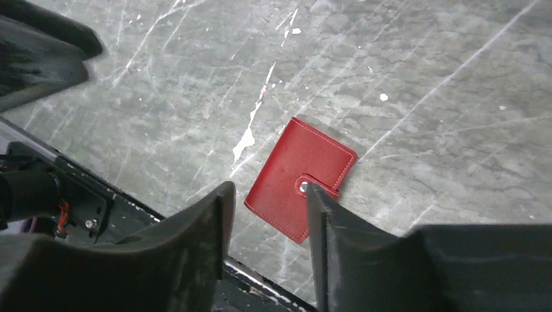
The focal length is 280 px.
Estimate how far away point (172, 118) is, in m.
0.338
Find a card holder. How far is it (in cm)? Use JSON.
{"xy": [309, 158], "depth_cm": 27.4}
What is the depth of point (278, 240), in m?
0.303
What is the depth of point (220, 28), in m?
0.316
